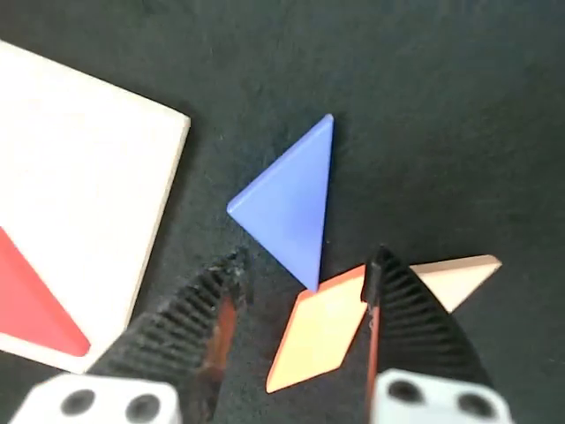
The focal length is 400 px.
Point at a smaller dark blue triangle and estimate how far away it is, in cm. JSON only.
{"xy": [281, 208], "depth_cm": 14.4}
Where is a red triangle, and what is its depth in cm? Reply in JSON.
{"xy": [33, 317], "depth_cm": 16.6}
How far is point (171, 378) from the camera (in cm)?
8.1
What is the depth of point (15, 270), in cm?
15.7
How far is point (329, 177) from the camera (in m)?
0.145
